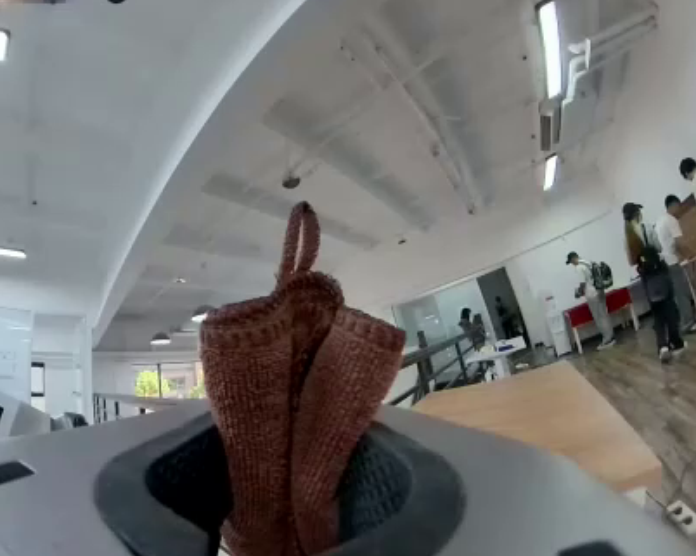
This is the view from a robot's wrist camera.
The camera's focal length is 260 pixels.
Question: What is the distance between the camera and the point at (326, 250), in metres? Number only.
Answer: 6.65

Question: What is the depth value of the point at (71, 187), in metres? Number only.
Answer: 2.24

Question: Less than 11 meters between the lens and the point at (172, 338)?
Answer: yes

Question: Distance of the point at (437, 167) from the lens, in metres? Number only.
Answer: 4.37

Question: I need to know which is nearer the camera, the point at (184, 52) or the point at (466, 66).
Answer: point at (184, 52)

Question: Camera-to-point at (130, 314) range, in metres? Number only.
Answer: 6.03

